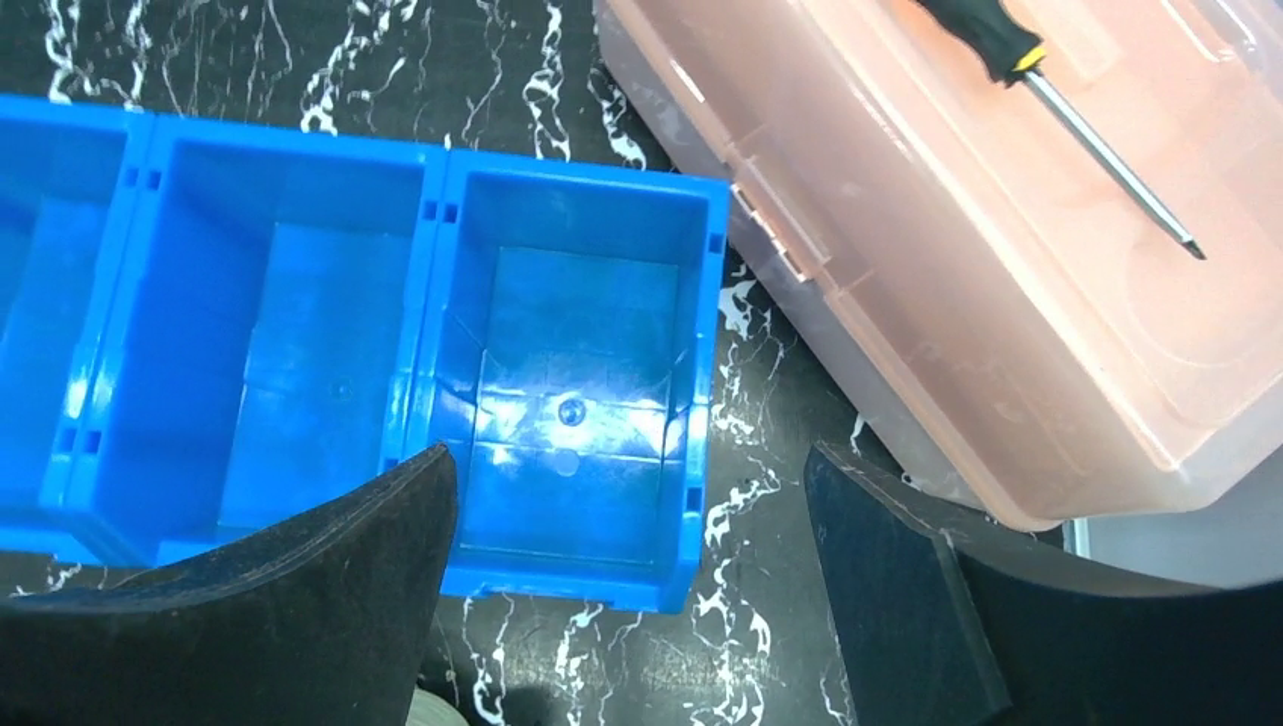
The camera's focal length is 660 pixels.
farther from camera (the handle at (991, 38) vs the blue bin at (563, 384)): the blue bin
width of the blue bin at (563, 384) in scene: 147 mm
